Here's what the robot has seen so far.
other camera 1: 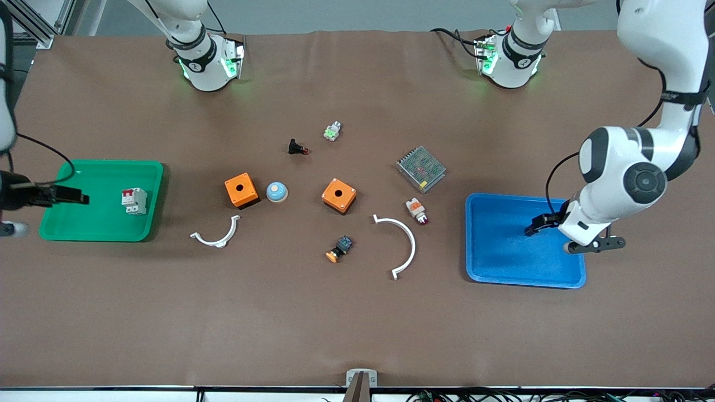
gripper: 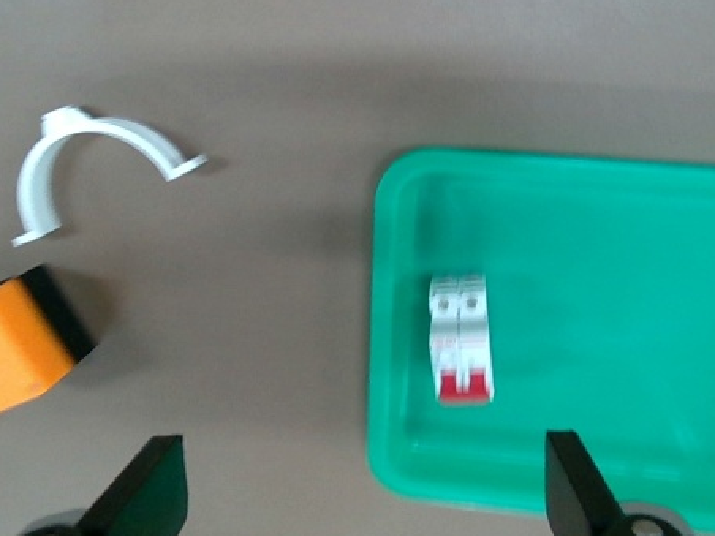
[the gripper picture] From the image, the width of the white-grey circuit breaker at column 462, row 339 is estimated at 4 cm.
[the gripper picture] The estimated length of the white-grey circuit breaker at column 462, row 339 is 8 cm.
